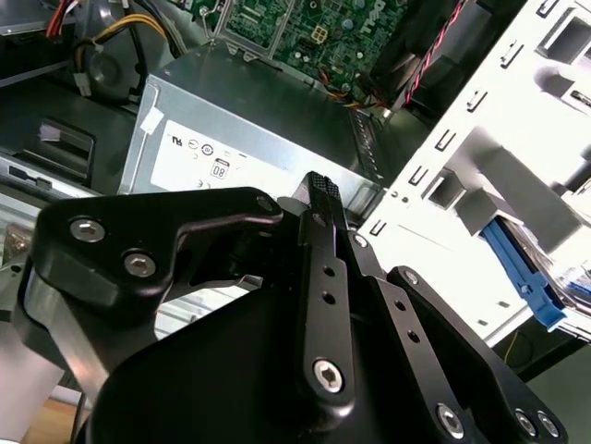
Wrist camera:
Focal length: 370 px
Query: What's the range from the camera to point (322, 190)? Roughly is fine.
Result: 15 cm
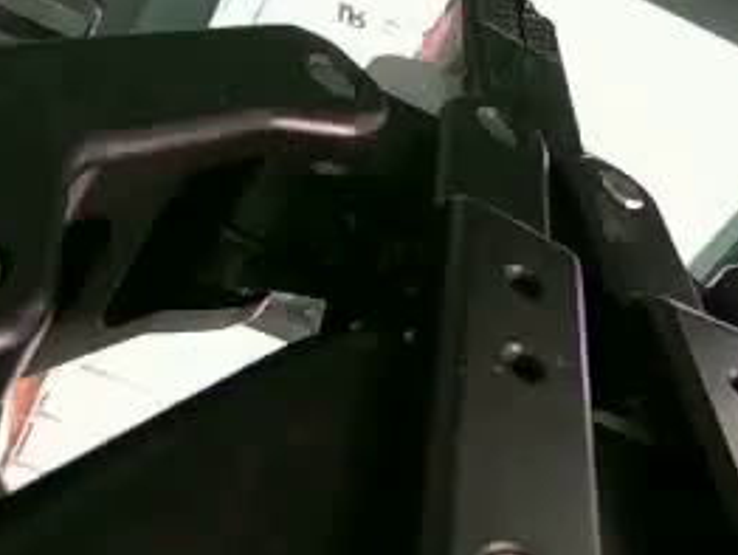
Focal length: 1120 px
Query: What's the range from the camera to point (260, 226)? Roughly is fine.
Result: 11 cm
